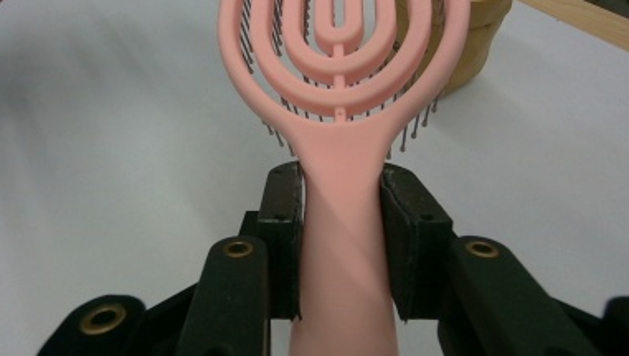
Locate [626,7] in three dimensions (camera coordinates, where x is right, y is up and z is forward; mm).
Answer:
(1248, 685, 1444)

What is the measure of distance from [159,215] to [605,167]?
27.7cm

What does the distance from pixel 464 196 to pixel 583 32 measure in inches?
8.96

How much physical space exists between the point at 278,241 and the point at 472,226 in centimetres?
17.0

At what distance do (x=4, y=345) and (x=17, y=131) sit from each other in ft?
0.49

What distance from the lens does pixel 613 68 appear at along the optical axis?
11.32 inches

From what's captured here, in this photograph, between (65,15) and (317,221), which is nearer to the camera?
(317,221)

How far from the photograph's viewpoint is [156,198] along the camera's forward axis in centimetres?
21.4

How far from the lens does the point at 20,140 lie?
23.8 centimetres

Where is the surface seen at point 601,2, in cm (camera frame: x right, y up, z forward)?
(118.3, 72.6, 148.0)

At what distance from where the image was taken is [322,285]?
0.244ft

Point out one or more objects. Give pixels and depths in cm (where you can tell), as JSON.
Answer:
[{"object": "pink vented hairbrush", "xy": [340, 63], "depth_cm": 8.7}, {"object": "tan pouch-shaped cup", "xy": [472, 22]}]

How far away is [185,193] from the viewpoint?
0.22 metres

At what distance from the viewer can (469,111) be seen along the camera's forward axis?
25.8 cm

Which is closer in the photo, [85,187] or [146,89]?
[85,187]

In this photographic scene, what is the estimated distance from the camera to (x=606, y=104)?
0.26 meters

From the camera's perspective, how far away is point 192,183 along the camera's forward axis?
0.22 metres

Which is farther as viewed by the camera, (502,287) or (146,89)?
(146,89)
